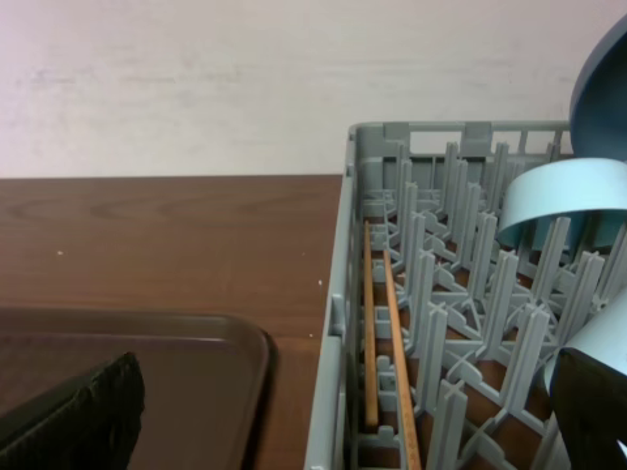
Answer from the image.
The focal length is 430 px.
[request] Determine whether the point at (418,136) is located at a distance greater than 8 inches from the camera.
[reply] yes
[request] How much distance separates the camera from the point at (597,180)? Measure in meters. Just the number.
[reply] 0.289
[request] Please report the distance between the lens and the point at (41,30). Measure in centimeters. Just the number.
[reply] 55.4
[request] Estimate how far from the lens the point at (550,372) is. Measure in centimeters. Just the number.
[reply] 26.5
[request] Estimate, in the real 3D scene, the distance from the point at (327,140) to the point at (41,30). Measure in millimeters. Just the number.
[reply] 390
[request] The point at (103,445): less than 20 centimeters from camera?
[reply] yes
